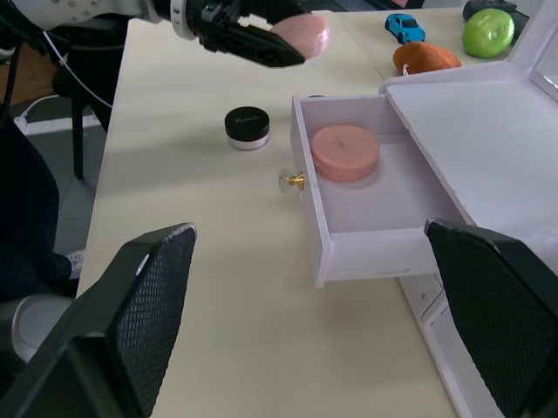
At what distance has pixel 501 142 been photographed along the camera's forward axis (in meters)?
0.234

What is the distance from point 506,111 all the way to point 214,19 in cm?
24.2

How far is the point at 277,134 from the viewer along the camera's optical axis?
0.421 m

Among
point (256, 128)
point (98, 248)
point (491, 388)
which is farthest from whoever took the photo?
point (256, 128)

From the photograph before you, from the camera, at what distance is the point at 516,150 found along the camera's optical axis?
229mm

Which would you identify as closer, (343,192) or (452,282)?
(452,282)

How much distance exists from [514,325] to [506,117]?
24.3 cm

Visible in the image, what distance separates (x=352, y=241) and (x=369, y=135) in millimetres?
121

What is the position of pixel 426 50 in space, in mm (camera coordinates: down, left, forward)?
(-221, -208, 480)

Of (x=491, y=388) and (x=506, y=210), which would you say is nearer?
(x=491, y=388)

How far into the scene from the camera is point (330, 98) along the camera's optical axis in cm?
28.2

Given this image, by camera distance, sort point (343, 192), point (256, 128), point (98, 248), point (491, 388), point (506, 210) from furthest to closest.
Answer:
point (256, 128), point (98, 248), point (343, 192), point (506, 210), point (491, 388)

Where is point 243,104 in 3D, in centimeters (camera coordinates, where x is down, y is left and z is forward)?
(-13.5, 4.8, 45.8)

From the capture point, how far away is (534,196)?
0.654 feet

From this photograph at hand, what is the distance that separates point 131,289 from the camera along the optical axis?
0.206 feet

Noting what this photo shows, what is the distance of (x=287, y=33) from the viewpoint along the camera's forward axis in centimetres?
28.6

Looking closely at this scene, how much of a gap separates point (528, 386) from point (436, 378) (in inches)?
8.39

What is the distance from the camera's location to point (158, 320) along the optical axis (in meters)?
0.073

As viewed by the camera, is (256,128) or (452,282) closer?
(452,282)

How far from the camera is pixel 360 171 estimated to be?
260 millimetres

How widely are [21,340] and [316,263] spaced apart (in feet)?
1.113

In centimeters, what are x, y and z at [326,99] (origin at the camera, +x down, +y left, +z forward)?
(-8.7, -3.9, 28.1)

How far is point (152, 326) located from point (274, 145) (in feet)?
1.155
